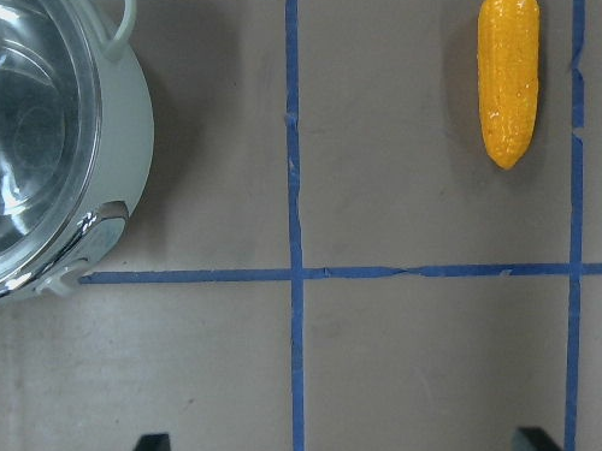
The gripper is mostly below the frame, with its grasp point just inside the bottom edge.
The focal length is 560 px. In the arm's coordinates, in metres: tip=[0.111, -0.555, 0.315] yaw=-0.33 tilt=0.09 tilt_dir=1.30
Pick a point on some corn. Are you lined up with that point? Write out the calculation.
Corn: pixel (508, 18)
Going straight down, the gripper lands at: (314, 301)
Offset right in the image ≈ 0.149 m
Offset up in the image ≈ 0.216 m
Image right, in the arm's axes = (cos(yaw), sin(yaw)) = (cos(-0.33), sin(-0.33)) = (0.946, -0.324)
Image up, in the arm's axes = (-sin(yaw), cos(yaw)) = (0.324, 0.946)
Move = offset right × image right + offset up × image up = 0.149 × (0.946, -0.324) + 0.216 × (0.324, 0.946) = (0.211, 0.156) m
Target = tip + move = (0.111, -0.555) + (0.211, 0.156) = (0.322, -0.399) m
Distance to move = √(0.211² + 0.156²) = 0.262 m
Lined up (within 0.02 m)? 0.262 ≥ 0.02, so no
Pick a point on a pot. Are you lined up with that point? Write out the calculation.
Pot: pixel (30, 106)
Going straight down, the gripper lands at: (314, 301)
Offset right in the image ≈ -0.205 m
Offset up in the image ≈ 0.156 m
Image right, in the arm's axes = (cos(yaw), sin(yaw)) = (cos(-0.33), sin(-0.33)) = (0.946, -0.324)
Image up, in the arm's axes = (-sin(yaw), cos(yaw)) = (0.324, 0.946)
Move = offset right × image right + offset up × image up = -0.205 × (0.946, -0.324) + 0.156 × (0.324, 0.946) = (-0.143, 0.214) m
Target = tip + move = (0.111, -0.555) + (-0.143, 0.214) = (-0.032, -0.341) m
Distance to move = √((-0.143)² + 0.214²) = 0.257 m
Lined up (within 0.02 m)? 0.257 ≥ 0.02, so no
